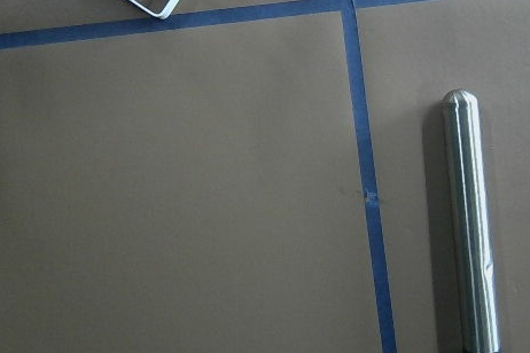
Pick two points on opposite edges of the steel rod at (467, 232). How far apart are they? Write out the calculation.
Actual size ≈ 2.1 cm
Edge pixels: (455, 234), (488, 230)
Size in pixels = √((488 − 455)² + (234 − 230)²) = 33 px
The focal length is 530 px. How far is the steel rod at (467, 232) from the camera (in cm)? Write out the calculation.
Distance = focal length × actual size ÷ size in pixels = 530 × 2.1 ÷ 33 = 33.7 cm
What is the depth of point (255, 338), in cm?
35.6
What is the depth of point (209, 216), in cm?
35.3
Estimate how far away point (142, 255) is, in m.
0.350
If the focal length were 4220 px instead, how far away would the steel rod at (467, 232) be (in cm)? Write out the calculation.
Distance = focal length × actual size ÷ size in pixels = 4220 × 2.1 ÷ 33 = 268.5 cm
